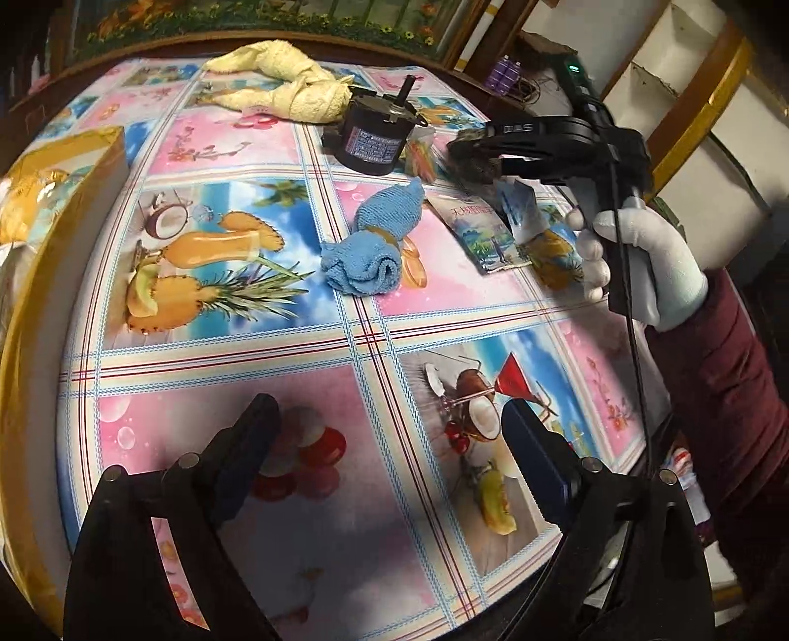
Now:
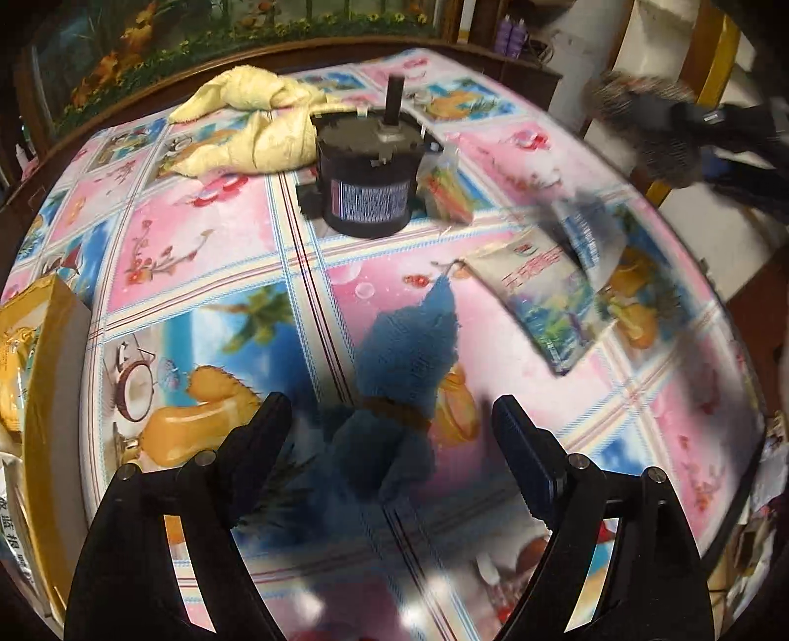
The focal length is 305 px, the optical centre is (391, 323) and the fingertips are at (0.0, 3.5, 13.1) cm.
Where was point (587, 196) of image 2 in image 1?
[522, 187]
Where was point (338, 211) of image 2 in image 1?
[350, 148]
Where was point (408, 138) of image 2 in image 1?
[407, 115]
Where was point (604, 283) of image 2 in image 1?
[524, 241]
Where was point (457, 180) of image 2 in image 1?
[430, 152]
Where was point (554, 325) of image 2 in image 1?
[482, 242]
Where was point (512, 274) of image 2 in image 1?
[456, 209]
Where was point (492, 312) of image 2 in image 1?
[440, 229]
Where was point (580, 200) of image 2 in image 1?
[515, 186]
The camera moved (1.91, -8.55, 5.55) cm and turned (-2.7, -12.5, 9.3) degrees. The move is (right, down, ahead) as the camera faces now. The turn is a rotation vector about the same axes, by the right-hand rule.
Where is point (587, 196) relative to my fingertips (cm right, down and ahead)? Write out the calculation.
Same point in image 1: (522, 187)
Lens distortion: too large to triangulate
Depth: about 17.0 cm
Right of the camera: about 13.9 cm
Down from the camera: about -8.9 cm
From the fingertips = (right, down, depth) - fingertips = (13.9, -8.9, 17.0) - (0.0, 3.5, 13.1) = (13.9, -12.4, 3.9) cm
Between the fingers? no
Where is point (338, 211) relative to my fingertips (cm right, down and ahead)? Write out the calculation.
Same point in image 1: (350, 148)
Lens distortion: too large to triangulate
Depth: about 15.8 cm
Right of the camera: about -2.9 cm
Down from the camera: about -6.1 cm
From the fingertips = (right, down, depth) - fingertips = (-2.9, -6.1, 15.8) - (0.0, 3.5, 13.1) = (-2.9, -9.6, 2.7) cm
Between the fingers? no
